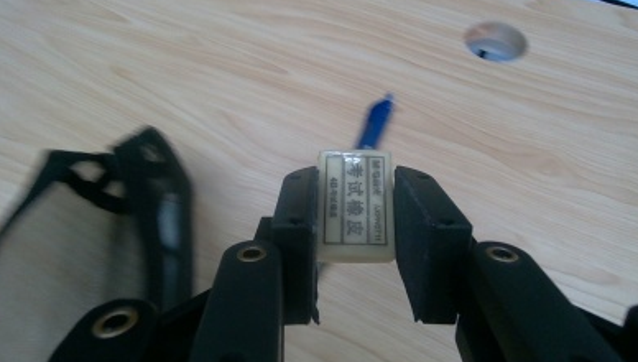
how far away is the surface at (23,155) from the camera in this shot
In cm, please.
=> It's 26.7 cm away.
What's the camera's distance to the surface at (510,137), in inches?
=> It's 9.7 in away.
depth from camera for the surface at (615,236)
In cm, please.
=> Its depth is about 20.7 cm.
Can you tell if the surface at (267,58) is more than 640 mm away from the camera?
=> no
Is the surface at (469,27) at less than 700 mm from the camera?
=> yes
